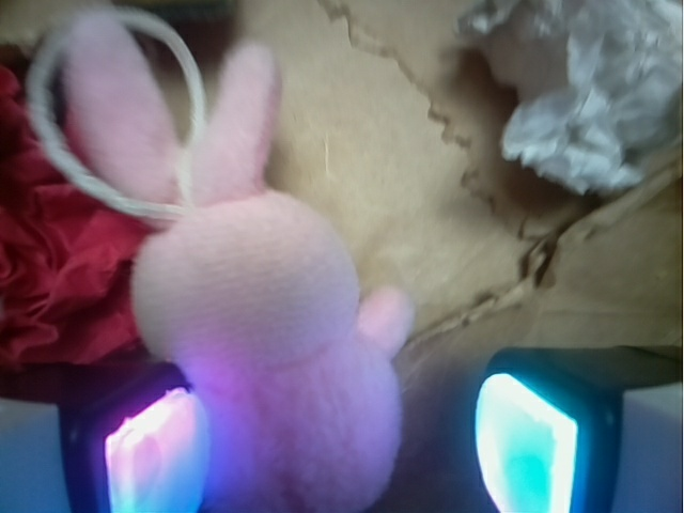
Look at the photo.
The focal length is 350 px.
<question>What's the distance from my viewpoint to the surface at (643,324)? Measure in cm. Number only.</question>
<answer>8.6</answer>
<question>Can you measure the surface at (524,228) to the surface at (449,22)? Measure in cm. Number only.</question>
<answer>5.7</answer>
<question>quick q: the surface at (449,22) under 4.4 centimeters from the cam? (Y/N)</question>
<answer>N</answer>
